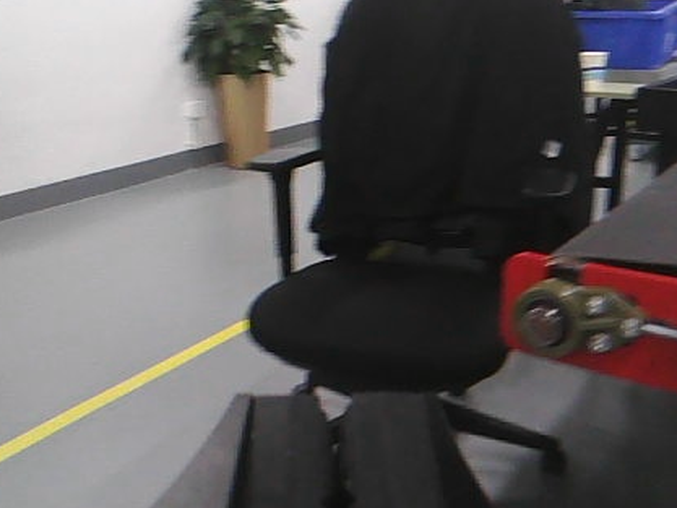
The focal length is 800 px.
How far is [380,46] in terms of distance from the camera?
1.72 metres

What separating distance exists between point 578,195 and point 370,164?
1.428ft

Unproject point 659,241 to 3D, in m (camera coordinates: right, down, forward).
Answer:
(0.306, -0.013, 0.772)

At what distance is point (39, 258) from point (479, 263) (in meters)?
1.96

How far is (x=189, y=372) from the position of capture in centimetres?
216.0

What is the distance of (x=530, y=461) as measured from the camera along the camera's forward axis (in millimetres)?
1767

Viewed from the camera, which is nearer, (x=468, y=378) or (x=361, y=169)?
(x=468, y=378)

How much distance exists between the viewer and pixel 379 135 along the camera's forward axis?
1727mm

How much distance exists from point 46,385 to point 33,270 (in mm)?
928

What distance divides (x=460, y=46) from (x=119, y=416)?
3.853 feet

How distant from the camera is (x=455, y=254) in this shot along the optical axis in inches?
69.33

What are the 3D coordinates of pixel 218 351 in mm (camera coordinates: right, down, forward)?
(-337, 276, 2273)

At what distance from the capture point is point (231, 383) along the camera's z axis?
6.914 feet

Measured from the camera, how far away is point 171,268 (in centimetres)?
290.6

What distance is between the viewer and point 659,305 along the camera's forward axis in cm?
68.2

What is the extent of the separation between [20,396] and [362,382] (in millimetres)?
1089

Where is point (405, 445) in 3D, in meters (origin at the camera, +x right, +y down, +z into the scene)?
(0.008, 0.023, 0.098)

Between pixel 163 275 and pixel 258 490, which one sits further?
pixel 163 275

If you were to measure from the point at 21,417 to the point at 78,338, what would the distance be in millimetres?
448

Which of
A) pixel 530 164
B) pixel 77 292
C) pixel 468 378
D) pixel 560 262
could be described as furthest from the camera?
pixel 77 292

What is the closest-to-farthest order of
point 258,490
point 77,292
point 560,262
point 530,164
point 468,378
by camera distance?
point 258,490, point 560,262, point 468,378, point 530,164, point 77,292

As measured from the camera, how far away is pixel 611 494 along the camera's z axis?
1.66 m

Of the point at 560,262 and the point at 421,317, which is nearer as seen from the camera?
the point at 560,262
